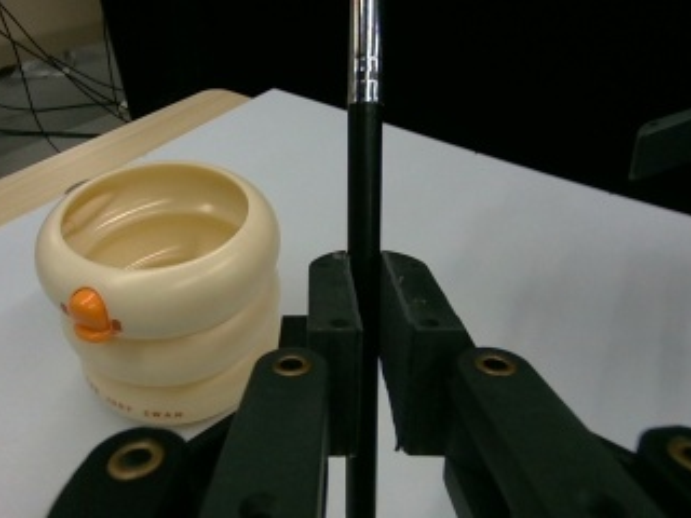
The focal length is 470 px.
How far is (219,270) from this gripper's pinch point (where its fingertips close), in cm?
8.5

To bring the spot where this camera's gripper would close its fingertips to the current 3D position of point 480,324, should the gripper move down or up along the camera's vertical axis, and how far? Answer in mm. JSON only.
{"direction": "down", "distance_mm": 34}

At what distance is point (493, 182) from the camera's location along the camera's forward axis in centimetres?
43.8

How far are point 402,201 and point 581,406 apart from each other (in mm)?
207

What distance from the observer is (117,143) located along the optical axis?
0.487 m

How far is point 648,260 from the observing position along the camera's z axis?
368 millimetres

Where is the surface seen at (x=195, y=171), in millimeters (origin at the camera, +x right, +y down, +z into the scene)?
(-75, -44, 231)

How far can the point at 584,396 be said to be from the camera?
26.8 cm

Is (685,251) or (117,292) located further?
(685,251)

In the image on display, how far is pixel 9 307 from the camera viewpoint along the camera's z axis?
10.81 inches

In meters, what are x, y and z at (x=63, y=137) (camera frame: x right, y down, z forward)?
(-1.088, -0.472, 1.755)

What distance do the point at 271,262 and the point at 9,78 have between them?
257.1 centimetres

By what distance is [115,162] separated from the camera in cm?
45.6

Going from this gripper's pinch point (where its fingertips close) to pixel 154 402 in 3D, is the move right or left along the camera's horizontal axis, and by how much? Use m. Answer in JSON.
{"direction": "left", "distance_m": 0.091}

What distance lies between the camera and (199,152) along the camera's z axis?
1.423 feet

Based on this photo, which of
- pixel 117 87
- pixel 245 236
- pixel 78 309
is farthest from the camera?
pixel 117 87

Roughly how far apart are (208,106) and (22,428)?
17.39 inches

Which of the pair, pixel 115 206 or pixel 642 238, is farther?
pixel 642 238

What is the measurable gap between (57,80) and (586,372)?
8.276 ft

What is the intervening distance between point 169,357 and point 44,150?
1867 millimetres

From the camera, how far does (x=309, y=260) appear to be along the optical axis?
0.332 m

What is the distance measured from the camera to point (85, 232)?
21.9 cm

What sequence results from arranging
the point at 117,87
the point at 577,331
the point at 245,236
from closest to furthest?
the point at 245,236, the point at 577,331, the point at 117,87

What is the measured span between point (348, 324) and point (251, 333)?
150mm

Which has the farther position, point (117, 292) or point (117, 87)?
point (117, 87)

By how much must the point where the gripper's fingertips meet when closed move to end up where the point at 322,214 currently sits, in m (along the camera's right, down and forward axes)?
(-0.023, -0.043, 0.262)

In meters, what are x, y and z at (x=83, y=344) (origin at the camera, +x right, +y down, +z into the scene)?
(-0.107, 0.035, 0.187)
